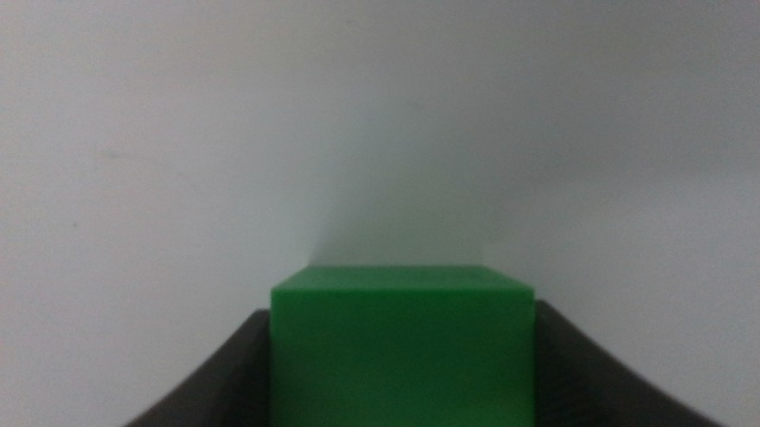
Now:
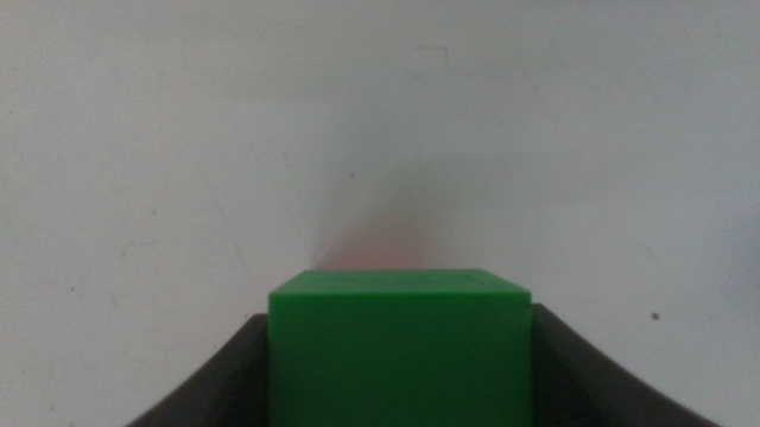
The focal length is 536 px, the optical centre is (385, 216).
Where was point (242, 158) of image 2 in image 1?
out of view
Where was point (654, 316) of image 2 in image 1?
out of view
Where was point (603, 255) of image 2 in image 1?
out of view
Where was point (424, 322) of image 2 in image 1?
moved
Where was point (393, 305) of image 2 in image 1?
moved
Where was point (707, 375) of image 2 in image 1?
out of view
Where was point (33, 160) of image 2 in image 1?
out of view
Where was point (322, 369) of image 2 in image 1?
moved
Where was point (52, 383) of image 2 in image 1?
out of view
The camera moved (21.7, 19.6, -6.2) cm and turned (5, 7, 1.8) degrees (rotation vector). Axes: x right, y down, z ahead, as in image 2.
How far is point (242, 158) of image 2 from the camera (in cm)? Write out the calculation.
In image 1: out of view, so can't triangulate
Depth by eye: about 22.5 cm
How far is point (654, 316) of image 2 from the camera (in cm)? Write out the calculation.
In image 1: out of view, so can't triangulate
Depth by eye: about 23.9 cm
